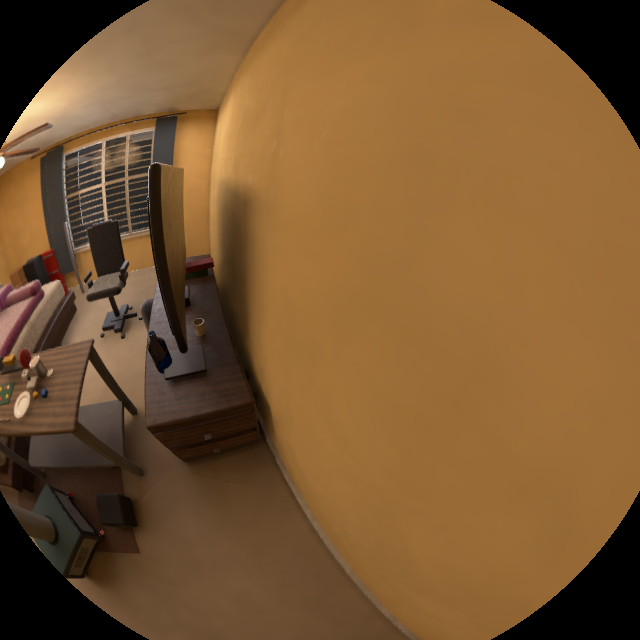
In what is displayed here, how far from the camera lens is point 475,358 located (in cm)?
17.5

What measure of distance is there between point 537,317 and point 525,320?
0.040 feet

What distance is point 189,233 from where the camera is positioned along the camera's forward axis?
9.592 ft

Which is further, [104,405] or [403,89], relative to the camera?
[104,405]

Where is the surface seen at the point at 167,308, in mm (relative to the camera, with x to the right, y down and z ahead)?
(-663, -50, 790)

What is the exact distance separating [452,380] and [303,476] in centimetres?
96.4

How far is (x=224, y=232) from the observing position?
1460mm

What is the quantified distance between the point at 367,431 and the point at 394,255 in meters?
0.301

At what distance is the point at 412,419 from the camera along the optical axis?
259mm

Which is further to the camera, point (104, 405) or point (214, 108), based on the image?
point (214, 108)

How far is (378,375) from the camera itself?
309 mm

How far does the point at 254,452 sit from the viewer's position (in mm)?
1283

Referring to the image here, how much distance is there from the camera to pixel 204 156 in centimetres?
228.3

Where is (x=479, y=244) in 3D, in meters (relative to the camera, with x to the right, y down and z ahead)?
(0.143, -0.068, 0.152)

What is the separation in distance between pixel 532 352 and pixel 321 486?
32.51 inches

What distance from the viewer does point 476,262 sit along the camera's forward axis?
0.159m

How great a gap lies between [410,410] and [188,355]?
119.1 cm

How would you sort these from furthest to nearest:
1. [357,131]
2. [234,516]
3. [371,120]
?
[234,516] > [357,131] > [371,120]

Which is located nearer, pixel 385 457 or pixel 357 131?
pixel 357 131

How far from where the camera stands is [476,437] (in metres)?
0.174

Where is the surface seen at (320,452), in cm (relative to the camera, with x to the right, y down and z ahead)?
(0.2, 40.3, 58.1)

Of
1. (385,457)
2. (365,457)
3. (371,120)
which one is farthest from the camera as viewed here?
(365,457)

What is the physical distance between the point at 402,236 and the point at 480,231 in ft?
0.311
